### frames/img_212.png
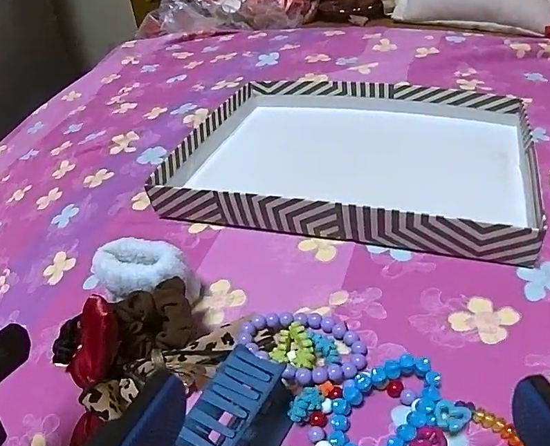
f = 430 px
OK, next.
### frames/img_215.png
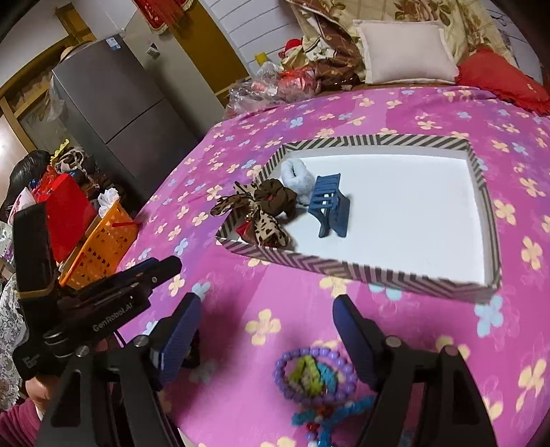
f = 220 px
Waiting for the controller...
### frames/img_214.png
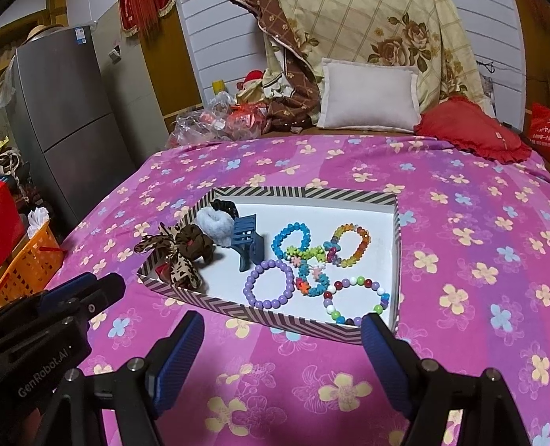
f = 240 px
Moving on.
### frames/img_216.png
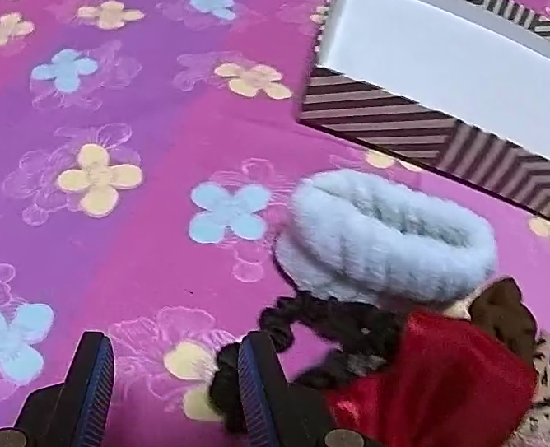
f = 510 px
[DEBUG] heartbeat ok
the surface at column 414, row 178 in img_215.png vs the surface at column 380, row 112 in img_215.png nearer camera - The surface at column 414, row 178 in img_215.png.
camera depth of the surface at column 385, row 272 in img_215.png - 15.8 centimeters.
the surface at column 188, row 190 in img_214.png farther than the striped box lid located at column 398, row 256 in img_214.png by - 33.4 centimeters.
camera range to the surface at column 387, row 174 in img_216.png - 26.6 centimeters.
